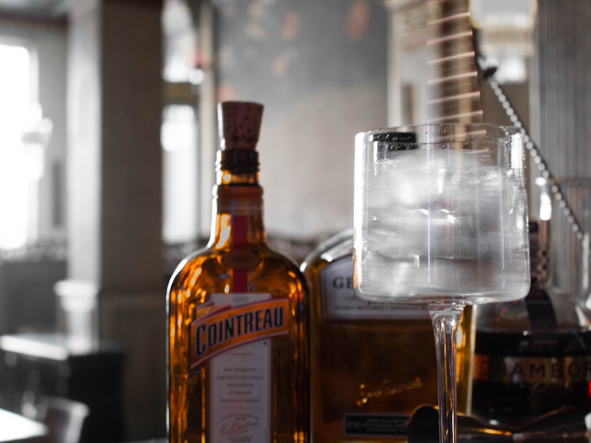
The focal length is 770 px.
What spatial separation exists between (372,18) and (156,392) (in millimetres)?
3018

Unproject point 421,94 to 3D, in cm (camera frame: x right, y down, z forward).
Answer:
(80, -81, 489)

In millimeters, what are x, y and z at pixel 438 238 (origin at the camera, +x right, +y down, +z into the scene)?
(88, 10, 474)

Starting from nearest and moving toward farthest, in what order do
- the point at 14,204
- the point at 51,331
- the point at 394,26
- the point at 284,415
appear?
the point at 284,415, the point at 394,26, the point at 51,331, the point at 14,204

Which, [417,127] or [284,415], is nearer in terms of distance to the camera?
[417,127]

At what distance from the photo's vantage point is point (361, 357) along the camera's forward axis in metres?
0.66

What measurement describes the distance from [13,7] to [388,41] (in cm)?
538

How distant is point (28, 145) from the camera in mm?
9017

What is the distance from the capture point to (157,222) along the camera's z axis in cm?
452

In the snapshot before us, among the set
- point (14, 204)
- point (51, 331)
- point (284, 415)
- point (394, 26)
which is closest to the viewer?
point (284, 415)

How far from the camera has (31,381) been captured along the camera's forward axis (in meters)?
4.50

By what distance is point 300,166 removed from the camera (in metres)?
6.53

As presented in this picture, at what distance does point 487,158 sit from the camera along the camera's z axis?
1.62 ft

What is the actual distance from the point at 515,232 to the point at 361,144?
0.39 ft

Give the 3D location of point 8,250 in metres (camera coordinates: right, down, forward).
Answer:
(-2.88, 0.29, 7.75)

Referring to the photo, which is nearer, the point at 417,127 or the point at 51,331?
the point at 417,127

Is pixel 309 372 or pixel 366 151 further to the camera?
pixel 309 372

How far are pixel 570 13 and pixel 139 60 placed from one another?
2.35 metres

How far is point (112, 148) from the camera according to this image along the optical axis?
434cm

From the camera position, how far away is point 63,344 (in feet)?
11.9

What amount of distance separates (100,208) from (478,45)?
373cm

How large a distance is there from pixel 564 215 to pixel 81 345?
10.4 feet

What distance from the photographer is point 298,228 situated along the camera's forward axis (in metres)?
6.54
